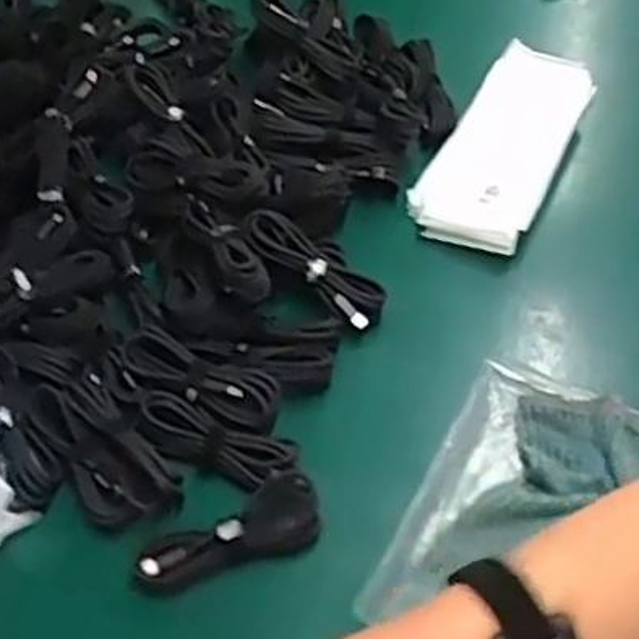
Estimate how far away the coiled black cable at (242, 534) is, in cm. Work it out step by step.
Opposite edges: (137, 585), (317, 496)
True span ≈ 12.0 cm
Span in the image = sqrt((317 - 137)^2 + (585 - 496)^2) = 201 px
Focal length ≈ 960 px
Depth = focal length * true span / span in the image = 960 * 12.0 / 201 = 57.3 cm
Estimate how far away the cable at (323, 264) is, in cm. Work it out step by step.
Opposite edges: (248, 215), (379, 318)
True span ≈ 11.6 cm
Span in the image = sqrt((379 - 248)^2 + (318 - 215)^2) = 167 px
Depth = focal length * true span / span in the image = 960 * 11.6 / 167 = 66.7 cm
